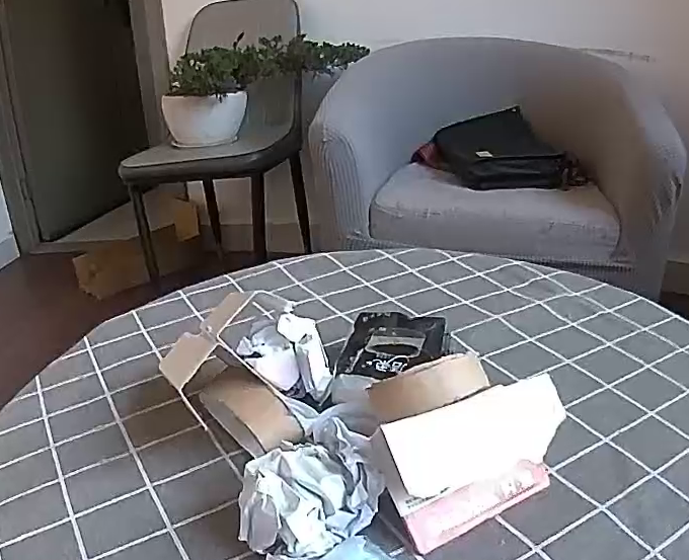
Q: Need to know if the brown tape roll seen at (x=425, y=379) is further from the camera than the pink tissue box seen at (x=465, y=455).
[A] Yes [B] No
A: [A]
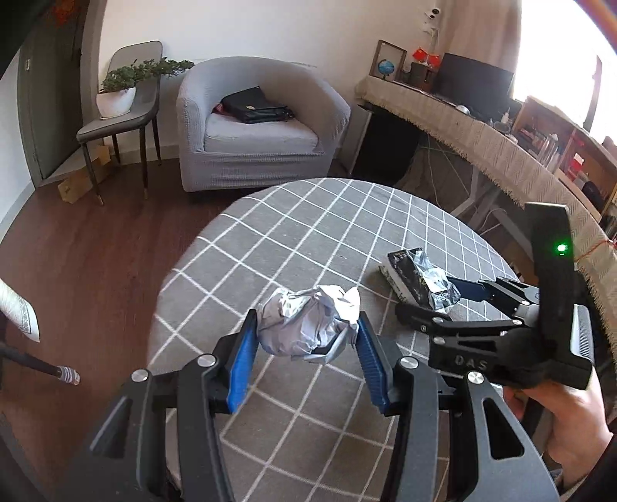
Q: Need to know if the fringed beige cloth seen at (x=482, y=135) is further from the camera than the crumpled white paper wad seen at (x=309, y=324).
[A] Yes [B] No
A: [A]
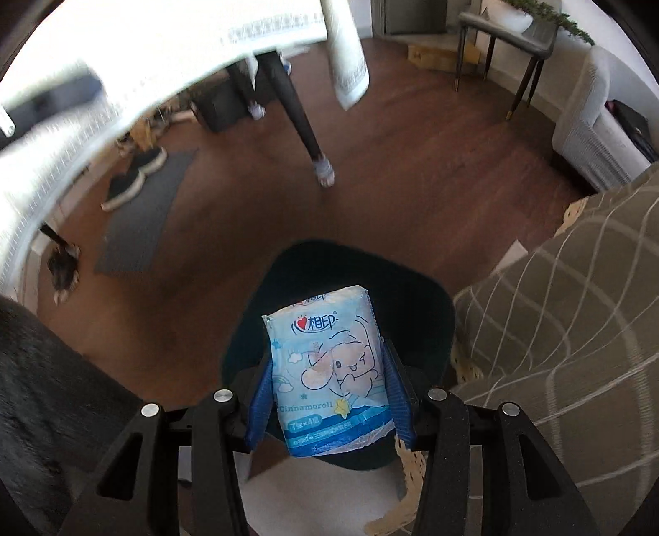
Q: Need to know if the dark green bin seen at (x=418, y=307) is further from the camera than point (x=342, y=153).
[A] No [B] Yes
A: [A]
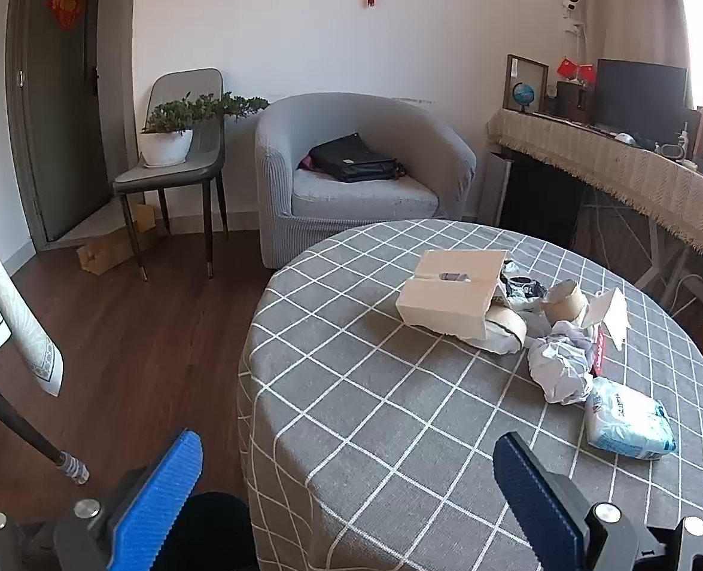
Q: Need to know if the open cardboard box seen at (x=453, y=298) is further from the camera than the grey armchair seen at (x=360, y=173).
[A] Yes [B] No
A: [B]
